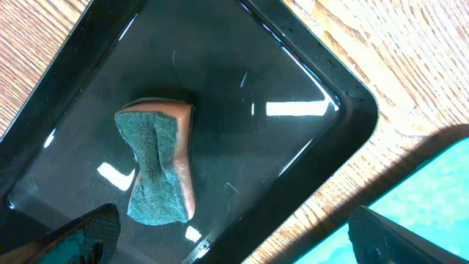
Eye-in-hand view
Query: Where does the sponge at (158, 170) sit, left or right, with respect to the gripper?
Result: Left.
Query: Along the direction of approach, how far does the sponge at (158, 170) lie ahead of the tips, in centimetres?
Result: 7.4 cm.
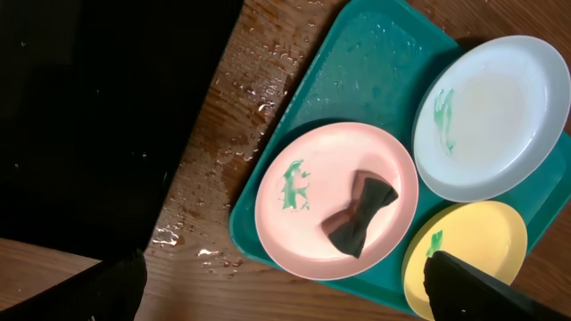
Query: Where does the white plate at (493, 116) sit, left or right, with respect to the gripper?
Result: Right.
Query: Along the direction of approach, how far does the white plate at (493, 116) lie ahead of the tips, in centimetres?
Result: 25.6 cm.
